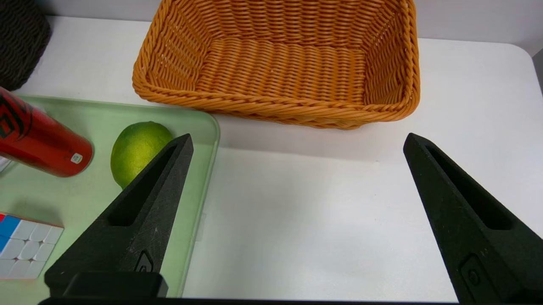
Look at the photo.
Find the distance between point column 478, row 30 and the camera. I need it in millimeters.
379 millimetres
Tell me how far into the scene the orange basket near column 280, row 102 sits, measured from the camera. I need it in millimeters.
268 millimetres
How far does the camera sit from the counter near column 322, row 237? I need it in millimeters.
298 millimetres
